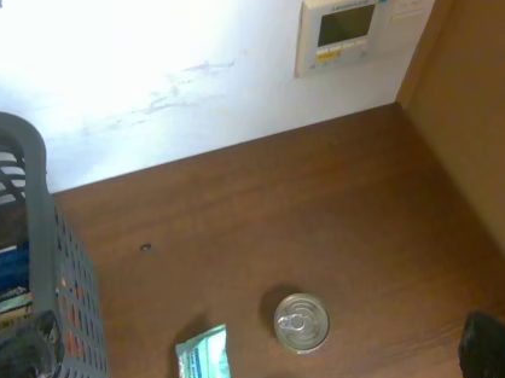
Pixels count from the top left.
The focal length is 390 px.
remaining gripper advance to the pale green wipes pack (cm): 27.7
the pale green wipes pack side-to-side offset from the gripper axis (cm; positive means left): 7.6
